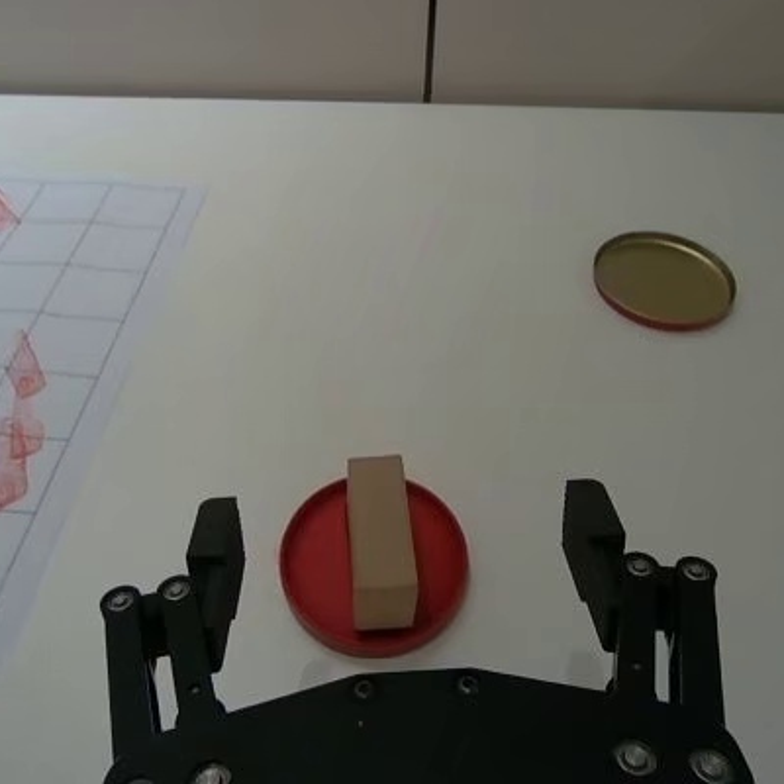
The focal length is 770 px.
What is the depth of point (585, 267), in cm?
38.5
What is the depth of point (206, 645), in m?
0.14
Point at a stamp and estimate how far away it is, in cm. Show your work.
Location: (383, 539)
Edges: (378, 458), (387, 630)
Apparent span = sqrt((387 - 378)^2 + (630 - 458)^2) = 172 px
Real span ≈ 5.9 cm
Depth = focal length * real span / apparent span = 770 * 5.9 / 172 = 26.4 cm
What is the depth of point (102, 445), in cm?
31.5
